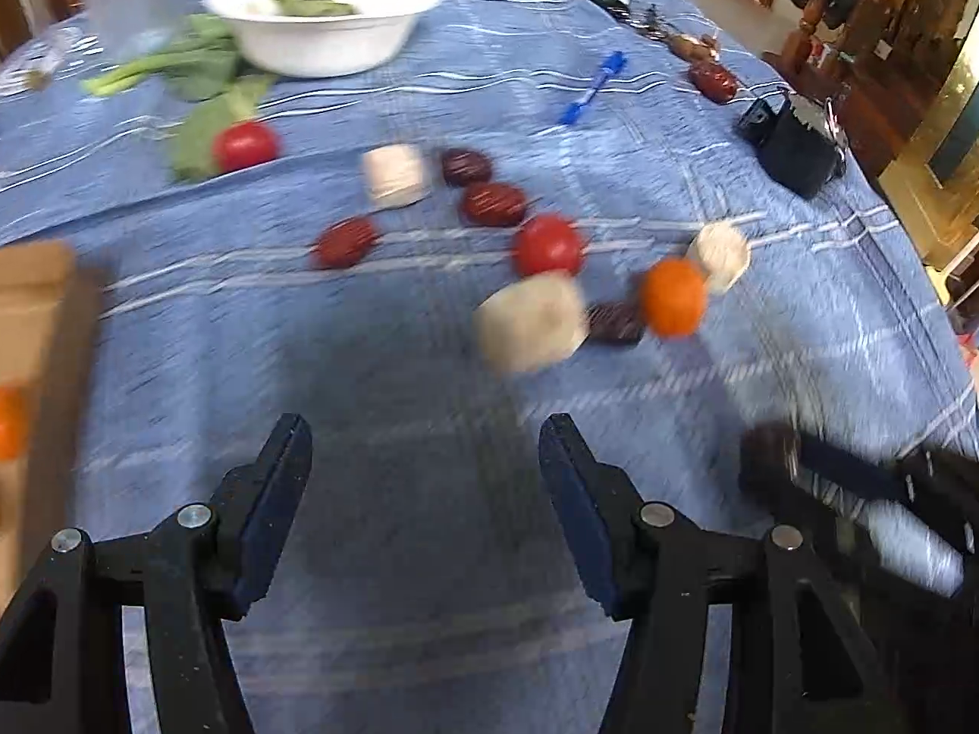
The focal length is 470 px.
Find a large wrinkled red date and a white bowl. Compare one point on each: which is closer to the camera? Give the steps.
Large wrinkled red date: pixel (489, 205), depth: about 20.1 cm
White bowl: pixel (350, 44), depth: about 24.5 cm
Compare the depths: 20.1 < 24.5
Closer: large wrinkled red date
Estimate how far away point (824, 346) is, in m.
0.18
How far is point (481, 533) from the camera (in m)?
0.14
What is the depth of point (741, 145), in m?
0.27
